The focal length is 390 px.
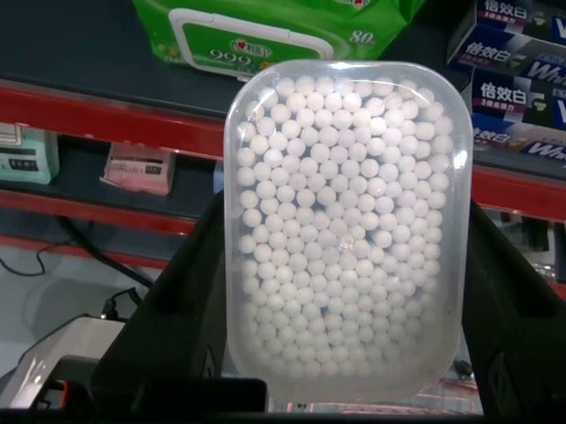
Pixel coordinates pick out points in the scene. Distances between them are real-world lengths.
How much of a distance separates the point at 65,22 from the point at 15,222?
1044 millimetres

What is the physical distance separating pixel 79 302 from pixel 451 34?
131.6 cm

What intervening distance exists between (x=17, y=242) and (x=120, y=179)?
2.370 ft

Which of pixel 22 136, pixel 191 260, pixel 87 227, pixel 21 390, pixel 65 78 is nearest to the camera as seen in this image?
pixel 191 260

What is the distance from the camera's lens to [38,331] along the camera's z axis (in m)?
1.271

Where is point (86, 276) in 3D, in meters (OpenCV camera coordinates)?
(-0.640, 0.211, 1.303)

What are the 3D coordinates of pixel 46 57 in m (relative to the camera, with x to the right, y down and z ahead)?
(-0.203, -0.133, 0.345)

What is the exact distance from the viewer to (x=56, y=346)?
965 mm

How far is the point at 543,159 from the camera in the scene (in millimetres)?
342

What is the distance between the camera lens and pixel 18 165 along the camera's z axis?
27.73 inches

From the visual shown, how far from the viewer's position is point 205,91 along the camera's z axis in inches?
13.48

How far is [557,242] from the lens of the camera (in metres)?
0.740

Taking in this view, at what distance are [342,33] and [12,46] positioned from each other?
28.4 centimetres

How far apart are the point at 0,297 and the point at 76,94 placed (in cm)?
124.4

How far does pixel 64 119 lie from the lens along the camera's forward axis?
0.354 meters

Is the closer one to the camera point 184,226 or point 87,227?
point 184,226

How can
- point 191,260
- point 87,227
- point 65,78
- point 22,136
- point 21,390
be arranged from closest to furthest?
point 191,260
point 65,78
point 22,136
point 21,390
point 87,227

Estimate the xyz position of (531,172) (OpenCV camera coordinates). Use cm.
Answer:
(22.5, -3.6, 34.3)

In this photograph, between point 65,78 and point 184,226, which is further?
point 184,226

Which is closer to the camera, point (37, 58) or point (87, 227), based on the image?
point (37, 58)

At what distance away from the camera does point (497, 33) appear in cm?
32.3

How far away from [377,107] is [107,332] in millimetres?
1058

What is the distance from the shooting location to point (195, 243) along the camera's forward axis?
101 millimetres
